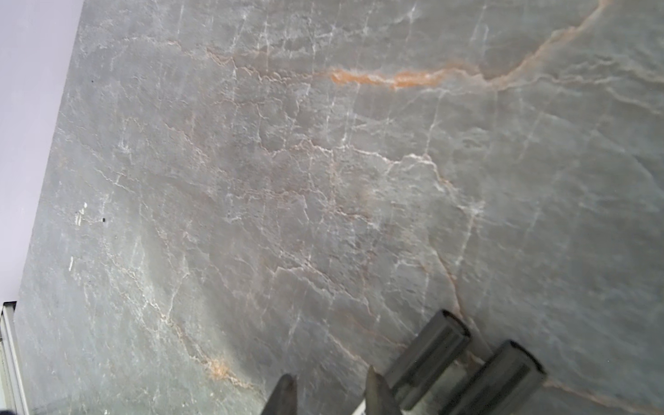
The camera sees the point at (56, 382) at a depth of 33.3cm.
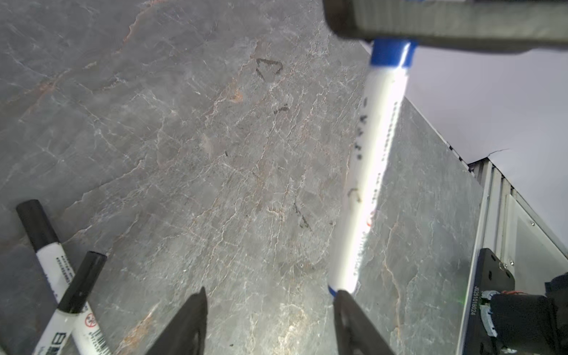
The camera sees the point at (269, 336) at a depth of 22.3cm.
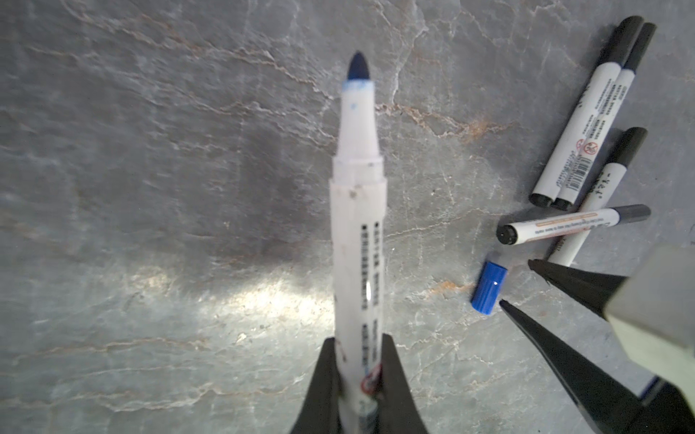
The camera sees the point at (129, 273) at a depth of 10.0cm.
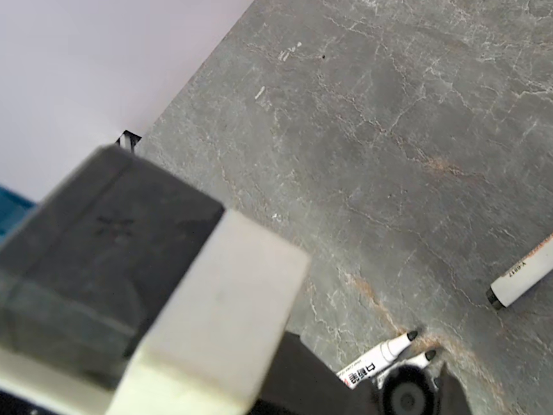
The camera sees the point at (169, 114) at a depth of 66.4cm.
